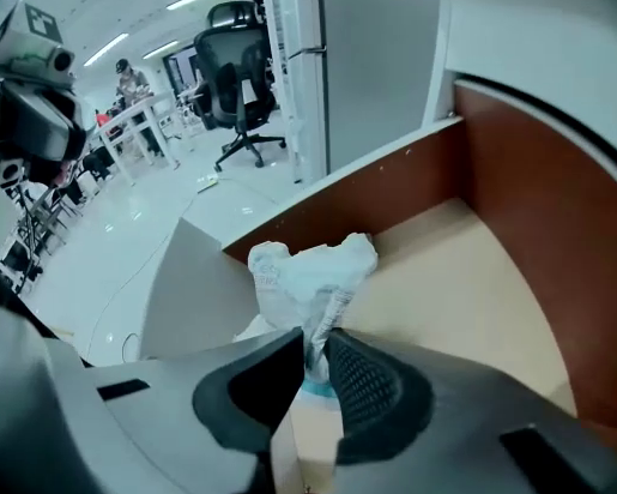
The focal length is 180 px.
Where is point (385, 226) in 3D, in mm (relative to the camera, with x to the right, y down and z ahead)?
(94, -25, 211)

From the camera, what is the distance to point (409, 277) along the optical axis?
0.204 m

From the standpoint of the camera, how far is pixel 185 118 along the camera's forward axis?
2689 mm

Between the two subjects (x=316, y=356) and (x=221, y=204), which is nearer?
(x=316, y=356)

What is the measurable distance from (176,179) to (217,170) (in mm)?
489

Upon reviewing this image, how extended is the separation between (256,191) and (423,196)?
1.244m

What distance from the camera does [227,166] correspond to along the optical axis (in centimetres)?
147.9

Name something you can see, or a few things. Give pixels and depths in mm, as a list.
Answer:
- crumpled white wrapper (310, 270): 113 mm

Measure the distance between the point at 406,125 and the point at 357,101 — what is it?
21.5cm

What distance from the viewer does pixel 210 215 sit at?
1.172 m

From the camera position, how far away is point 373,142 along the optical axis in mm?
544

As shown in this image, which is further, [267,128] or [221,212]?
[267,128]

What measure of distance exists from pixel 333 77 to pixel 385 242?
0.462 metres

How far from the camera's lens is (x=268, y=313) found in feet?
0.400

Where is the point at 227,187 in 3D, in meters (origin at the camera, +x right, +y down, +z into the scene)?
(-0.644, -0.461, 1.309)

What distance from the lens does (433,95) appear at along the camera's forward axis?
4.15 inches

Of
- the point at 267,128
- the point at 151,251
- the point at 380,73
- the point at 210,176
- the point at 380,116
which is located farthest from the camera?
the point at 267,128

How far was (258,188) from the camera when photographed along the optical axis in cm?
127.0
